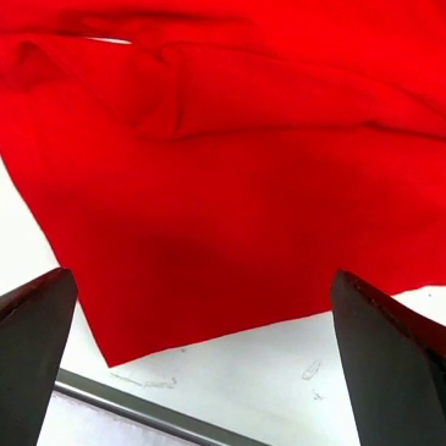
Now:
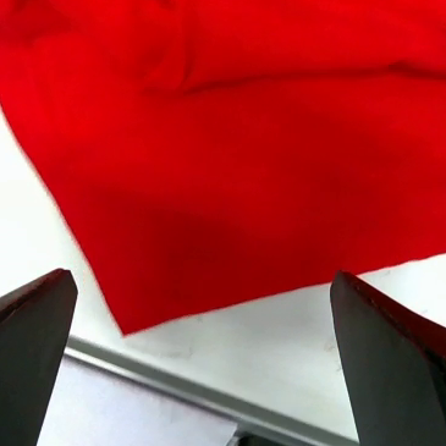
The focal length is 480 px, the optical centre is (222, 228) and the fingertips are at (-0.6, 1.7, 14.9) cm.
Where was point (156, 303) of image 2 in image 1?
[142, 332]
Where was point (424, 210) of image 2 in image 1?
[394, 249]
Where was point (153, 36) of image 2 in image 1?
[147, 89]
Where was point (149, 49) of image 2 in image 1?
[143, 101]
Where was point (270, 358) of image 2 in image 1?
[249, 388]
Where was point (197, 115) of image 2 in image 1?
[186, 160]
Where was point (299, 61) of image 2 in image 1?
[283, 116]
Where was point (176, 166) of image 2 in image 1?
[165, 205]
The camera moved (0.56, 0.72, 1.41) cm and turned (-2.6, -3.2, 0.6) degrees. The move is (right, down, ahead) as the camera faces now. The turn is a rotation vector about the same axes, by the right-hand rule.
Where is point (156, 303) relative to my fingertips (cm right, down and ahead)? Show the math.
Same point in image 1: (142, 332)
Lens distortion: small
Without the rotation = (142, 332) rotated by (2.6, 3.2, -0.6) degrees = (171, 309)
Disparity in x = 171 - 156 = 15 px
Pixels from centre = 171 - 222 = -51 px
Depth = (focal length × move right - pixels from centre × move ahead) / disparity = (480 × 0.56 - (-51) × 1.41) / 15 = (268.8 - (-71.91)) / 15 = 340.71 / 15 = 22.7 cm
Right of the camera = (x - centre x) × depth / focal length = (156 - 222) × 22.7 / 480 = -3.1 cm
Down from the camera = (y - centre y) × depth / focal length = (303 - 228) × 22.7 / 480 = 3.5 cm
From the fingertips = (right, down, depth) - fingertips = (-3.1, 3.5, 22.7) - (-0.6, 1.7, 14.9) = (-2.5, 1.8, 7.8) cm
Between the fingers? no
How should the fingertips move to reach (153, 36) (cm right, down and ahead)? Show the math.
Same point in image 1: (147, 89)
Lens distortion: small
Without the rotation = (147, 89) rotated by (2.6, 3.2, -0.6) degrees = (172, 67)
Disparity in y = 67 - 36 = 31 px
Pixels from centre = 67 - 228 = -161 px
Depth = (focal length × move down - pixels from centre × move ahead) / disparity = (480 × 0.72 - (-161) × 1.41) / 31 = (345.6 - (-227.01)) / 31 = 572.61 / 31 = 18.5 cm
Right of the camera = (x - centre x) × depth / focal length = (153 - 222) × 18.5 / 480 = -2.7 cm
Down from the camera = (y - centre y) × depth / focal length = (36 - 228) × 18.5 / 480 = -7.4 cm
From the fingertips = (right, down, depth) - fingertips = (-2.7, -7.4, 18.5) - (-0.6, 1.7, 14.9) = (-2.1, -9.1, 3.6) cm
Between the fingers? no
